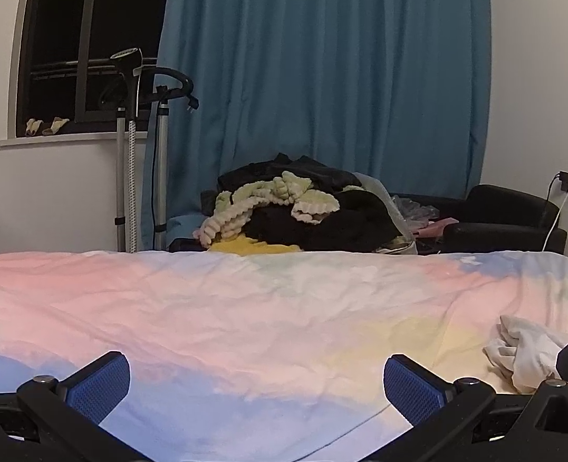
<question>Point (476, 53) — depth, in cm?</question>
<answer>182.3 cm or so.</answer>
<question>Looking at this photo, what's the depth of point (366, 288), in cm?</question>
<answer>Somewhere near 65.6 cm.</answer>
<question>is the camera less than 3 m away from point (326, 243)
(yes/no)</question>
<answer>Yes</answer>
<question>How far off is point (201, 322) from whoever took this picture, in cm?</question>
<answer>About 48.3 cm from the camera.</answer>
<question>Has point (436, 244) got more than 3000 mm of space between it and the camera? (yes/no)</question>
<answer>No</answer>
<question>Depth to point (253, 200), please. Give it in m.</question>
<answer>It's 1.416 m away.</answer>
